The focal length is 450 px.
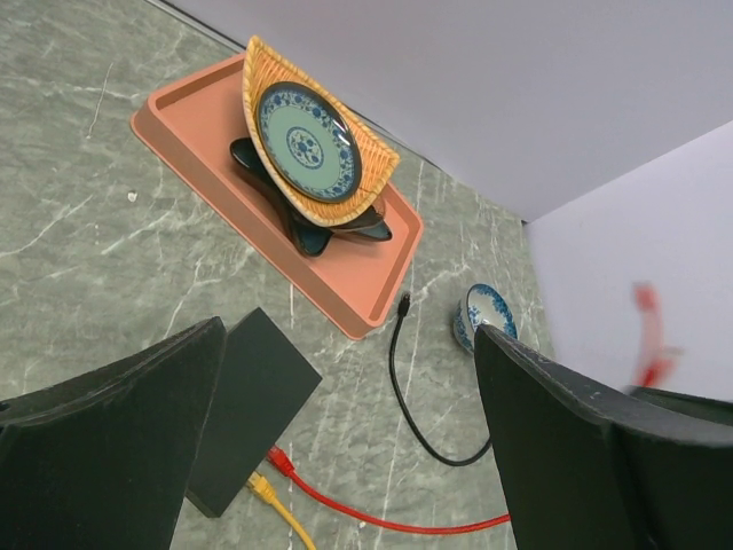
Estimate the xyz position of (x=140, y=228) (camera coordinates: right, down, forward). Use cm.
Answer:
(-21.1, -4.6, 41.9)

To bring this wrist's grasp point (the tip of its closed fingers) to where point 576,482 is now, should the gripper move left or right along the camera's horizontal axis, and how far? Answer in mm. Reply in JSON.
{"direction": "right", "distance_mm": 43}

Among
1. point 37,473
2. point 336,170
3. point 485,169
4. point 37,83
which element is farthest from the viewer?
point 485,169

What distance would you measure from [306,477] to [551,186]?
76.3 centimetres

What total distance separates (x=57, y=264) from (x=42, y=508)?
14.12 inches

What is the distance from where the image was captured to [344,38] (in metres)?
0.620

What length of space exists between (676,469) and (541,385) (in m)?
0.040

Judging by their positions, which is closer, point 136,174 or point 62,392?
point 62,392

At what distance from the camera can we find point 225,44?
0.598 m

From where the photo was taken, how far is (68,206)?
38.5 centimetres

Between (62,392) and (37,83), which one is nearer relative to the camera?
(62,392)

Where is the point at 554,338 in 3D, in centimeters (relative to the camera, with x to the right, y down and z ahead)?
(39.1, 12.5, 91.9)

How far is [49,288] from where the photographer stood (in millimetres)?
353

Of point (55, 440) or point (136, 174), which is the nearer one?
point (55, 440)

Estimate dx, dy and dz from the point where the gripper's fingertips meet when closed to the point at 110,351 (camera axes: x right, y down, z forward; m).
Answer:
(-0.202, 0.042, 0.214)

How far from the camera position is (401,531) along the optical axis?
1.584ft

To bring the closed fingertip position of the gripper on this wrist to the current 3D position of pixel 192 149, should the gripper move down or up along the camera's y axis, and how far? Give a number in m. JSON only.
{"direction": "up", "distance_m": 0.146}

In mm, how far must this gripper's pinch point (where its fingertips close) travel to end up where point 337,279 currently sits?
395

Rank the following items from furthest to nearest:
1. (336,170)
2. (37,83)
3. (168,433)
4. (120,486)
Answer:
(336,170) > (37,83) > (168,433) > (120,486)

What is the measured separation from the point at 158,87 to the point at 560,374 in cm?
53.4

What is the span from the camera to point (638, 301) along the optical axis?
821 millimetres

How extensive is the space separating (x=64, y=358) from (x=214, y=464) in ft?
0.468

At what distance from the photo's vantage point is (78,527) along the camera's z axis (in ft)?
0.255

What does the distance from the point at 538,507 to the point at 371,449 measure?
1.415 feet

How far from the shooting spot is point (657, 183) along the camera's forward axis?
0.840 m

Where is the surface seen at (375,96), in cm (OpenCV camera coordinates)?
(1.6, -29.0, 71.5)

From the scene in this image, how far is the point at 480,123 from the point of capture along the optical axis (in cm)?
77.0
